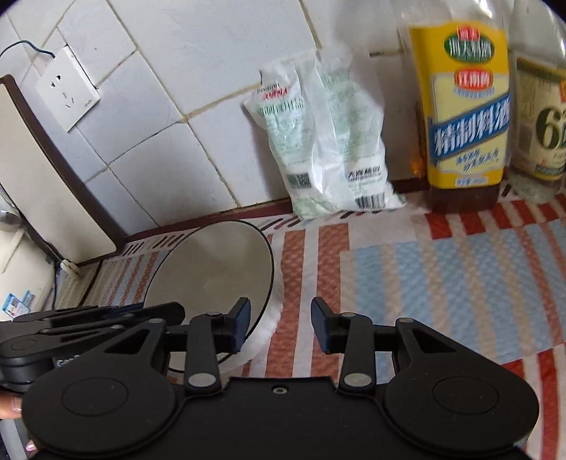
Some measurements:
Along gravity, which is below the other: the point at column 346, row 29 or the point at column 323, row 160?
The point at column 323, row 160
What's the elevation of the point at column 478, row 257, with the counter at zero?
0.000 metres
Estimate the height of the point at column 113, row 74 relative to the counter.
0.218 metres
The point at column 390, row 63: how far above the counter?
0.121 metres
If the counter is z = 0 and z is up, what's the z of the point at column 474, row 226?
0.000 metres
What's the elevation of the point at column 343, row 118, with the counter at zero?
0.087 metres
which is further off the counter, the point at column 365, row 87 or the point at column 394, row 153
The point at column 365, row 87
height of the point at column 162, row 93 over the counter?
0.165 metres
